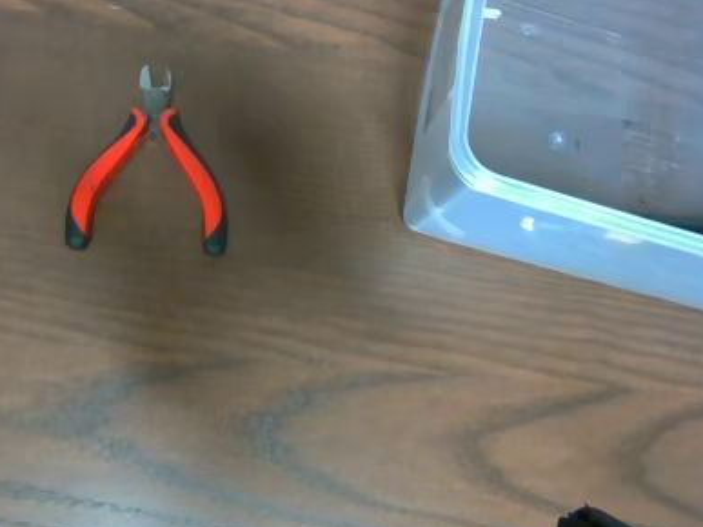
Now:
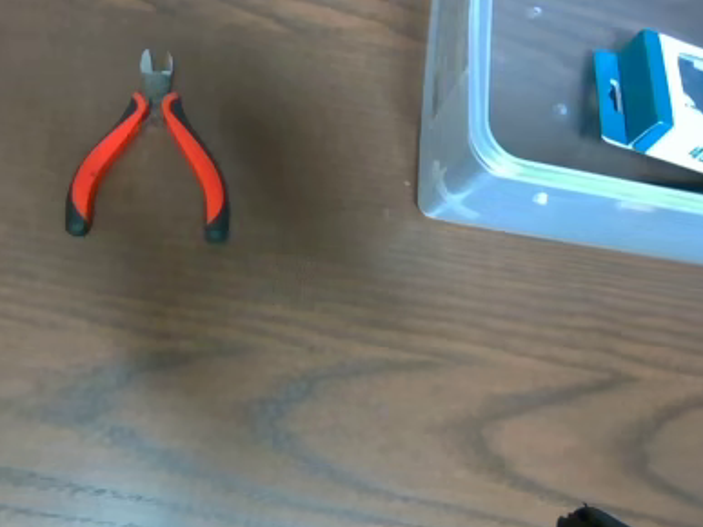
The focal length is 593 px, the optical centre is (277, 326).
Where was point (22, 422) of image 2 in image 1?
[21, 435]
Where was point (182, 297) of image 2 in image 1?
[181, 310]
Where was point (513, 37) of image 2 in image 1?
[507, 52]
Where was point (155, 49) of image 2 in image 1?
[154, 65]
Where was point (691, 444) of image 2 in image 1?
[687, 455]
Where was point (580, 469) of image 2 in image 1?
[577, 481]
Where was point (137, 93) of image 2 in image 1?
[136, 108]
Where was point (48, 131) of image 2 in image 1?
[48, 146]
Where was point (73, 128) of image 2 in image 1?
[73, 143]
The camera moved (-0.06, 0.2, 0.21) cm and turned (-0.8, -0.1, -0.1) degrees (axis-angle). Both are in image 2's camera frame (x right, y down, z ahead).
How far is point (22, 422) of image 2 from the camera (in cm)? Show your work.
Same point in image 1: (21, 435)
Lens distortion: small
Corrected for the turn = (21, 435) rotated by (0.8, 0.1, 0.1) degrees = (23, 426)
Disparity in y = 426 - 422 = 4 px, too small to triangulate
Estimated depth ≈ 28.4 cm
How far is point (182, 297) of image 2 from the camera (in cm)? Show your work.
Same point in image 1: (181, 310)
Lens distortion: small
Corrected for the turn = (181, 310) rotated by (0.8, 0.1, 0.1) degrees = (182, 302)
Disparity in y = 302 - 297 = 5 px, too small to triangulate
Estimated depth ≈ 30.3 cm
